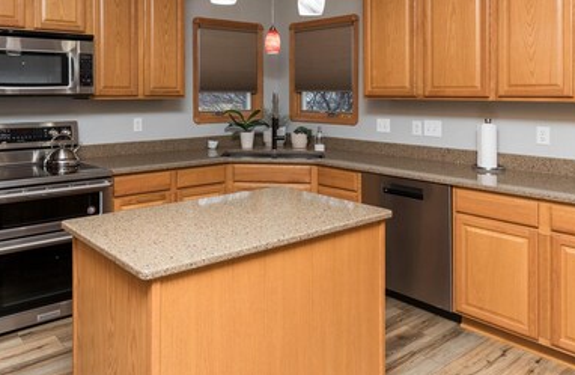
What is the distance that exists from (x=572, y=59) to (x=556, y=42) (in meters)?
0.13

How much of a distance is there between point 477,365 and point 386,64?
2047mm

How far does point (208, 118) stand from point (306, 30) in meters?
1.17

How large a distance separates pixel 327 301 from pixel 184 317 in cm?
64

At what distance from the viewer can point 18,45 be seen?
3.18m

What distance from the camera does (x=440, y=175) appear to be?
3.44 m

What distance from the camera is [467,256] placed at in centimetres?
335

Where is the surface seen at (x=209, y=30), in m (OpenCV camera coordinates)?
(-0.67, -1.36, 4.67)

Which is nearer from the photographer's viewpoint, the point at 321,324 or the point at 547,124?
the point at 321,324

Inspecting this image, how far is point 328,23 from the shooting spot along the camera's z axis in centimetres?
473

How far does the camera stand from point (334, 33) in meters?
4.71

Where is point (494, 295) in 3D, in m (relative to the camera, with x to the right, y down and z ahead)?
(1.12, 0.59, 3.25)

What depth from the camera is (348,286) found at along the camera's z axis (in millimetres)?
2185

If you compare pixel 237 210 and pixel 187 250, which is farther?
pixel 237 210

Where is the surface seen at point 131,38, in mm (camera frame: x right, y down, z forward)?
(-1109, -1063, 3777)

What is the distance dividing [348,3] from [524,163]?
1.90m

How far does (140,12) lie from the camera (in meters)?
3.81

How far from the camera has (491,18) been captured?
3410 millimetres

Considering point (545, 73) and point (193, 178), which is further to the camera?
point (193, 178)

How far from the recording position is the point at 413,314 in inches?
143

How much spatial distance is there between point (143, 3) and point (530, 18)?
8.08 feet

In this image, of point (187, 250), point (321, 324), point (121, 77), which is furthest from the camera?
point (121, 77)

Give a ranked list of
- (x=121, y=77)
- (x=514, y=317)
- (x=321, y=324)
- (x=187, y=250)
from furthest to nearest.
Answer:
(x=121, y=77) > (x=514, y=317) > (x=321, y=324) > (x=187, y=250)
